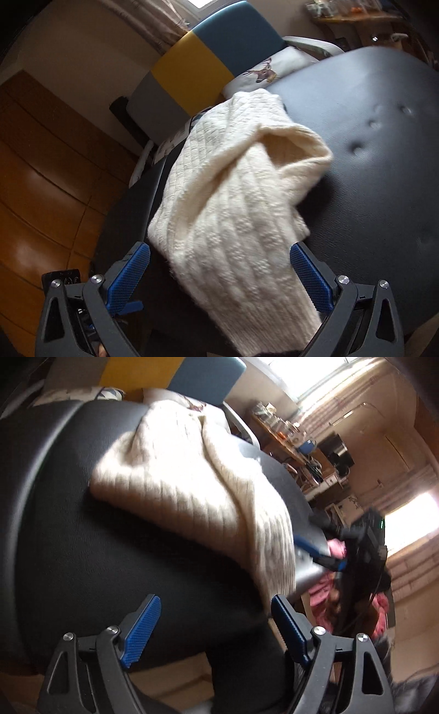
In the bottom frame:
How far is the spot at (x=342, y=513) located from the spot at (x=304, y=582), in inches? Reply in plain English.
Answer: A string stretched from the spot at (x=342, y=513) to the spot at (x=304, y=582) would measure 102.3 inches.
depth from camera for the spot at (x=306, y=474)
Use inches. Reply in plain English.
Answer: From the viewpoint of this photo, the spot at (x=306, y=474) is 57.5 inches away.
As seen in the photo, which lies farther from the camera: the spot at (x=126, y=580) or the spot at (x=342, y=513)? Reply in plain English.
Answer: Looking at the spot at (x=126, y=580) and the spot at (x=342, y=513), the one further back is the spot at (x=342, y=513).
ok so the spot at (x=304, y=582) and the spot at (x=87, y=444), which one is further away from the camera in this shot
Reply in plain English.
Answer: Of the two, the spot at (x=304, y=582) and the spot at (x=87, y=444), the farther is the spot at (x=304, y=582).
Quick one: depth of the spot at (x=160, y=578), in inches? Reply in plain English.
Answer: From where the picture was taken, the spot at (x=160, y=578) is about 7.6 inches away.
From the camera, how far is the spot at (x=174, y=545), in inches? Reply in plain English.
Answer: From the look of it, the spot at (x=174, y=545) is 8.5 inches from the camera.
